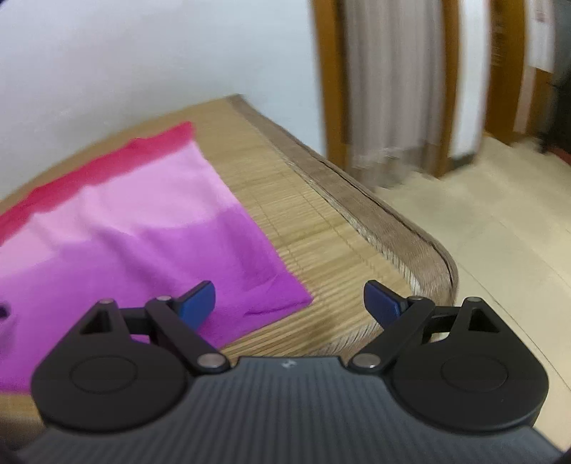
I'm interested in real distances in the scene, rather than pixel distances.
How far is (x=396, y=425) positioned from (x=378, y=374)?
1.6 cm

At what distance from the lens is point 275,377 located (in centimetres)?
5.6

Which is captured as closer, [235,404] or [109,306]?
[235,404]

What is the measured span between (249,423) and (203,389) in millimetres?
13

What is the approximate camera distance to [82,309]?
0.210m

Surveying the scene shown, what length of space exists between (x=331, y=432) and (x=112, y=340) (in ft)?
0.205

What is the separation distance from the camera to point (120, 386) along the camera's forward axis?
4.7 centimetres

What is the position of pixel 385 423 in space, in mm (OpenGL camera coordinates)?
(20, -36, -43)

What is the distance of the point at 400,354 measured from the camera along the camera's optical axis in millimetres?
64

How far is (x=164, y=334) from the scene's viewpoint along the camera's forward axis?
7.2 cm

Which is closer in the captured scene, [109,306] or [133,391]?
[133,391]

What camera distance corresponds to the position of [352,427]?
0.044 meters

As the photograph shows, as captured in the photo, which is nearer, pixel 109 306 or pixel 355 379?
pixel 355 379

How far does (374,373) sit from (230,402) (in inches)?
1.36

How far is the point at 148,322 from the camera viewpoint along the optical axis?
8.3 centimetres

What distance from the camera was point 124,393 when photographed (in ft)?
0.149

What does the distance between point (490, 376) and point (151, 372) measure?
0.087 meters

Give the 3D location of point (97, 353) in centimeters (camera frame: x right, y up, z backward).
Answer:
(-5.3, -2.9, -5.4)

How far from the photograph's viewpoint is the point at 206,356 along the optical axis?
0.063 meters

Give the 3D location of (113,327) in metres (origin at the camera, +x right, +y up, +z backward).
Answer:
(-0.057, -0.026, -0.069)

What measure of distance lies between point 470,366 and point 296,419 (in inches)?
1.90
